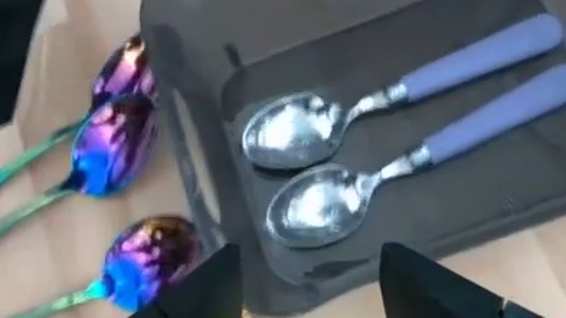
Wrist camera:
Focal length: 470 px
What's the camera depth reading for the dark tray near column 393, row 5 in centimetres? Leave out the unit.
Answer:
25
lateral offset of the dark tray near column 393, row 5 from the gripper fingers in centimetres?
Answer:
right by 5
In this camera frame, is the dark tray near column 393, row 5 above or below where the gripper is pointing, i.e. should it move up or down?
Answer:
up
